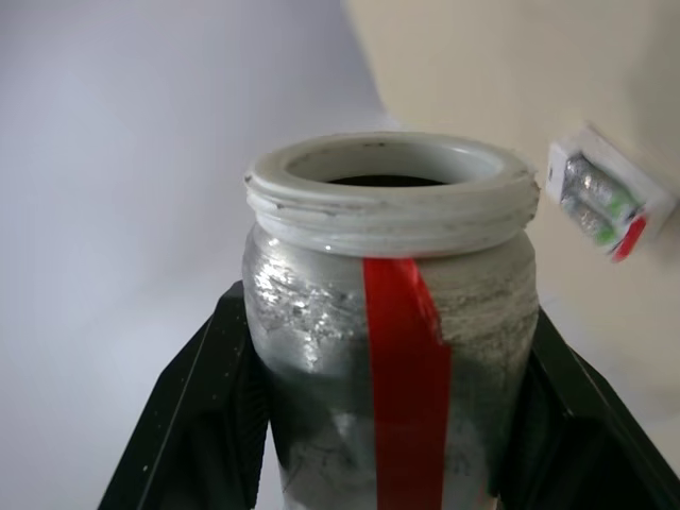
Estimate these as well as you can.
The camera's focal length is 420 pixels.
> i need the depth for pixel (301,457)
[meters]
That's 0.07 m.
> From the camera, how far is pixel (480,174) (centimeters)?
Roughly 7 cm from the viewpoint.
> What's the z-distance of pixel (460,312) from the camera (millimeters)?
54 mm from the camera.
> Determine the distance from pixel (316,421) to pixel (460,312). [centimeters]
I get 3 cm.
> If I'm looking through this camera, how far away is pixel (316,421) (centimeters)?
Roughly 6 cm.
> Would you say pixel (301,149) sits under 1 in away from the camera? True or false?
False.
